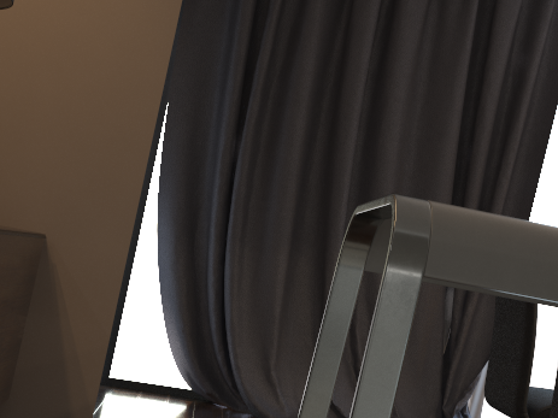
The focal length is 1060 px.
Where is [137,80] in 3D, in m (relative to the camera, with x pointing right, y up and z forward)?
(-0.46, 0.43, 3.61)

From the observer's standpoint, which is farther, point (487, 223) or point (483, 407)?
point (483, 407)

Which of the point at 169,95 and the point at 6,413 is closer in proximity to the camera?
the point at 6,413

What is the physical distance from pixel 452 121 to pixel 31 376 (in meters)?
2.65

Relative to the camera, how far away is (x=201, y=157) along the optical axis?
210 inches

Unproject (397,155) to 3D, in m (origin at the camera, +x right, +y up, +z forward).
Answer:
(0.60, 0.27, 5.34)

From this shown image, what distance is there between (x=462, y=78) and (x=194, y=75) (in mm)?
1345

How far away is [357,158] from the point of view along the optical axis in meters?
5.38

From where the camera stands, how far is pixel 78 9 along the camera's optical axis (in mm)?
3611

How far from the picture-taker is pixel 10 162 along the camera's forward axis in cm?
358

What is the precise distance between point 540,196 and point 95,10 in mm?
2930

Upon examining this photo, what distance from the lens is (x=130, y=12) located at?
11.9 ft

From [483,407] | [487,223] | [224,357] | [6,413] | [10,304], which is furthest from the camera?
[483,407]

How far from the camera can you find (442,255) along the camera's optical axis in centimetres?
82

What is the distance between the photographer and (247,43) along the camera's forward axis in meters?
5.25

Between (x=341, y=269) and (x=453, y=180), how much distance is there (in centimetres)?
438

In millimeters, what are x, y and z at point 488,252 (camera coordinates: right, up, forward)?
(164, -34, 822)

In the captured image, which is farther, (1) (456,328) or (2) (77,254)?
(1) (456,328)

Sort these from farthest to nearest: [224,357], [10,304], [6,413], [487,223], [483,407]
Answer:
[483,407], [224,357], [6,413], [10,304], [487,223]

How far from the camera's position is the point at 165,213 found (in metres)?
5.26

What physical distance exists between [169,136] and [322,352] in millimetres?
4170

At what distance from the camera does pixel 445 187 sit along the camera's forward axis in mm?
5377

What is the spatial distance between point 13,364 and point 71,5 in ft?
3.84
